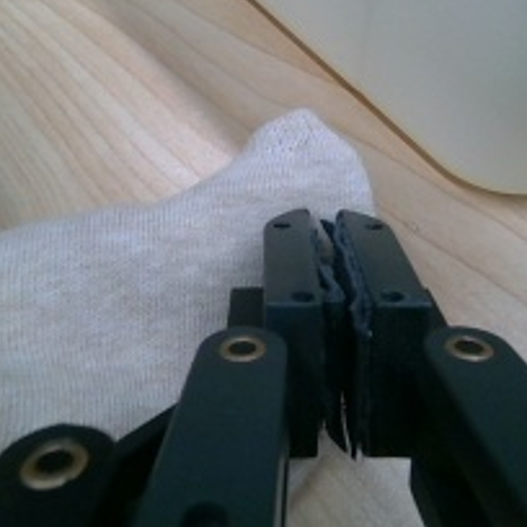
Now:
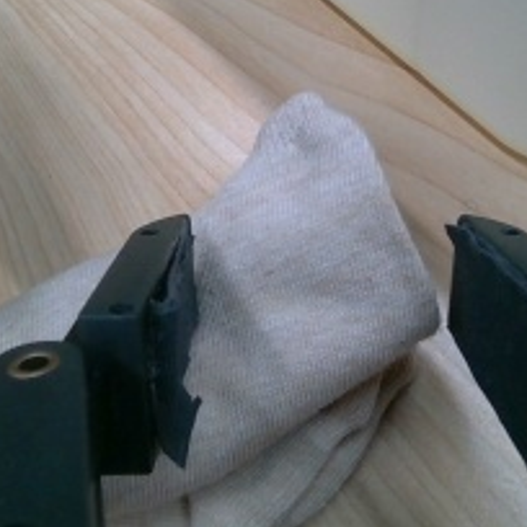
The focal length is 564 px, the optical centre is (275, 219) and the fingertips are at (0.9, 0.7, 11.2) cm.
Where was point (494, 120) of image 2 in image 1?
[435, 144]
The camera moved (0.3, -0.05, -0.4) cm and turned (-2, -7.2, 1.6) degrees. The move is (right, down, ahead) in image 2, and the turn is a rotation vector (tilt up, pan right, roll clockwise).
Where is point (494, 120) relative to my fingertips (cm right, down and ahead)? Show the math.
Match in image 1: (435, 144)
Lens distortion: small
With the camera's turn undone = (435, 144) rotated by (2, 7.2, -1.6) degrees = (513, 114)
Shift in x = 513 − 494 = 19 px
Pixels from centre = 513 − 275 = 238 px
Depth = (focal length × move right − pixels from centre × move ahead) ÷ shift = (564 × 0.3 − 238 × (-0.4)) ÷ 19 = (169.2 − (-95.2)) ÷ 19 = 264.4 ÷ 19 = 13.9 cm
Right of the camera = (x − centre x) × depth ÷ focal length = (494 − 275) × 13.9 ÷ 564 = 5.4 cm
Down from the camera = (y − centre y) × depth ÷ focal length = (120 − 219) × 13.9 ÷ 564 = -2.4 cm
From the fingertips = (right, down, depth) − fingertips = (5.4, -2.4, 13.9) − (0.9, 0.7, 11.2) = (4.5, -3.1, 2.7) cm
Would the fingertips close on that exact spot? no
